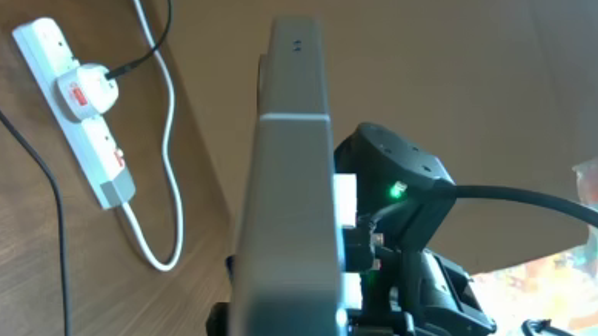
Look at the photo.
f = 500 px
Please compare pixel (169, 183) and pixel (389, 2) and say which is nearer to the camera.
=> pixel (169, 183)
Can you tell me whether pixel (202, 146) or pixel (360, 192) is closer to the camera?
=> pixel (360, 192)
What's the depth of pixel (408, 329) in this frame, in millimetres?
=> 236
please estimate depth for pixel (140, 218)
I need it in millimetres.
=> 610
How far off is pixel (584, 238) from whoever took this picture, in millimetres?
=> 943
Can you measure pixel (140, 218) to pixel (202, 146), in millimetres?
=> 351
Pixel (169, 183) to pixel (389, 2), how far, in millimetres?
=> 498
